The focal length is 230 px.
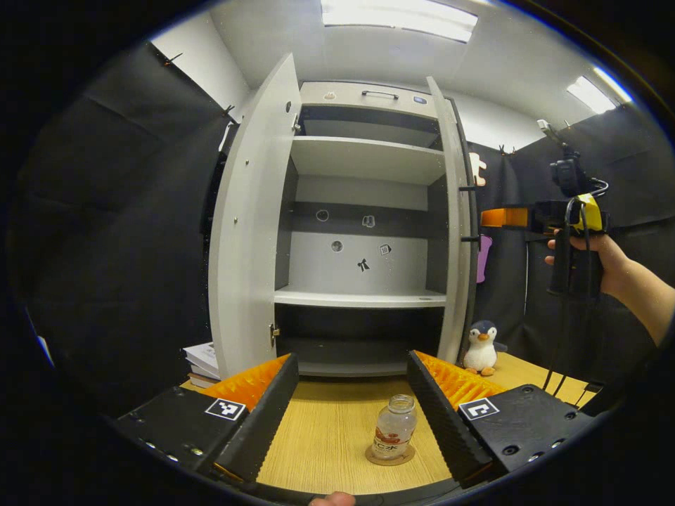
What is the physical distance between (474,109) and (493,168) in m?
0.811

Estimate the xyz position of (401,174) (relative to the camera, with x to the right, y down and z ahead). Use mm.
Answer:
(208, -298, 687)

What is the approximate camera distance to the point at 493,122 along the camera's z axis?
45.55 inches

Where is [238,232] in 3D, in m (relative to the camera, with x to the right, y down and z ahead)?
(-0.135, -0.031, 0.285)

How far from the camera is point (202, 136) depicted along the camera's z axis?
2.860 ft

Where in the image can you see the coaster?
(407,458)

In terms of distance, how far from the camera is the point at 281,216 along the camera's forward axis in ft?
1.870

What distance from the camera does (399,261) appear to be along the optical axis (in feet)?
2.492

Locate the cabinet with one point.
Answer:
(365,211)

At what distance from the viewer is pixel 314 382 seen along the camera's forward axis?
0.572m

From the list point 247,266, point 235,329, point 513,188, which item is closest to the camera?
point 235,329

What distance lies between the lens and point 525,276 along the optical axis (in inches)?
34.06

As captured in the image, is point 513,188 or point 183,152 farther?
point 513,188

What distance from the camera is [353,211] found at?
2.465 ft

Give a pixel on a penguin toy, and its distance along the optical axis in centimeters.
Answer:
(481, 348), 55.4 centimeters

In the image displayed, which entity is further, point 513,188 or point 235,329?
point 513,188

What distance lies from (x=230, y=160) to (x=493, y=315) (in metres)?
1.192

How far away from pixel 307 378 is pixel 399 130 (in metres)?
0.956

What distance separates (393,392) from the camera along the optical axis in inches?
19.86

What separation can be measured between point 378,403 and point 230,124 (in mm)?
1727
